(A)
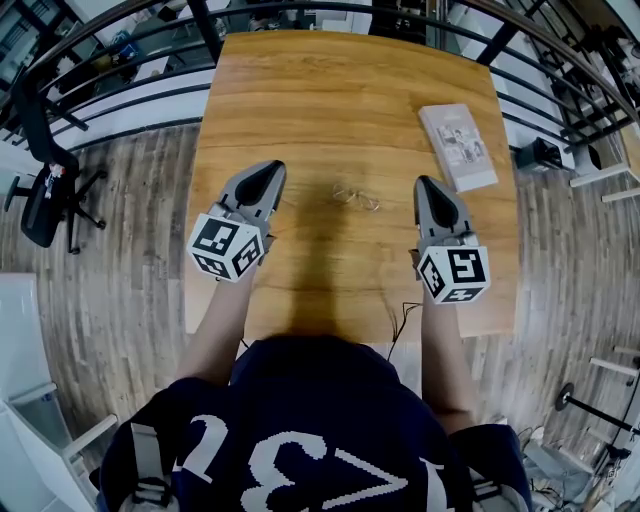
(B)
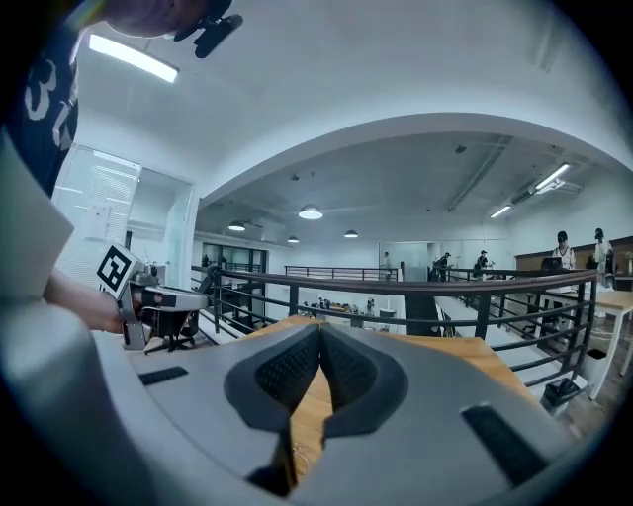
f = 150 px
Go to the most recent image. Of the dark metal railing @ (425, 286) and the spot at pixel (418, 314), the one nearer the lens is the dark metal railing @ (425, 286).
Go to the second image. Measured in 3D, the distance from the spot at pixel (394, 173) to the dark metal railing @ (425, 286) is 365 cm.
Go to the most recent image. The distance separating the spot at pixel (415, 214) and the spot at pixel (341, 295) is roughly 453 cm.
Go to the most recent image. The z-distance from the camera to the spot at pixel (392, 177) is 350 cm.
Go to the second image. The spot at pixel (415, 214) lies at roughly 512 cm from the camera.
